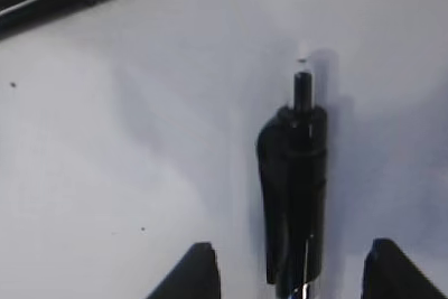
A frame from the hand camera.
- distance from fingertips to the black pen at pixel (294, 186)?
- About 16 mm from the black pen at pixel (294, 186).
